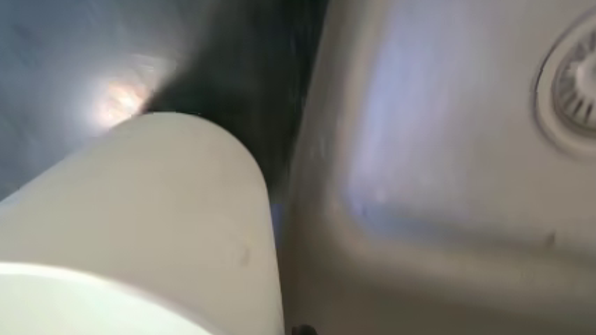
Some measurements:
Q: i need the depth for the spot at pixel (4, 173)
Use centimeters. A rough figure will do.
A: 16 cm
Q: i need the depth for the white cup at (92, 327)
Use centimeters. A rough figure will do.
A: 12 cm
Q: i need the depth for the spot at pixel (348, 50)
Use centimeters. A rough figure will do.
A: 14 cm
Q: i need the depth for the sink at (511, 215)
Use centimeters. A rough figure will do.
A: 16 cm
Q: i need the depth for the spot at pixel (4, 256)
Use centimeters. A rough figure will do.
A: 6 cm
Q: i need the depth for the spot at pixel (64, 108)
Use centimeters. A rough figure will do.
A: 15 cm
